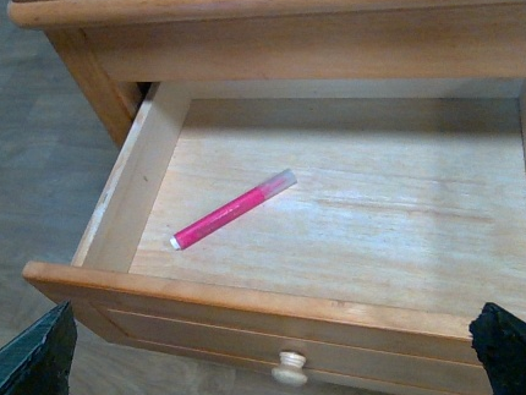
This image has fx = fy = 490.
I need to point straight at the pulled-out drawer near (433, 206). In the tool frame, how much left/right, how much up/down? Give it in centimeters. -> Right 16.6 cm, then down 13.5 cm
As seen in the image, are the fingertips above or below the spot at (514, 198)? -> Below
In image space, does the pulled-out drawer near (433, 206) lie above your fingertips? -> Yes
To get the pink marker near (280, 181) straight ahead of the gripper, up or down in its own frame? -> Down
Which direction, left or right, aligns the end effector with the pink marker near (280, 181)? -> Right
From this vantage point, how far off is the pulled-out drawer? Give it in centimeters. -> 40.8 cm
